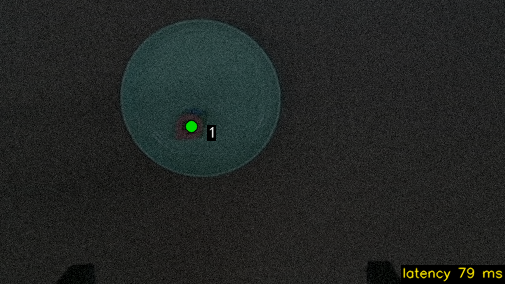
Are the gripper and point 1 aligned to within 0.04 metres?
no
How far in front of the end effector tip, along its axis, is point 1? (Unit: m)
about 0.409 metres
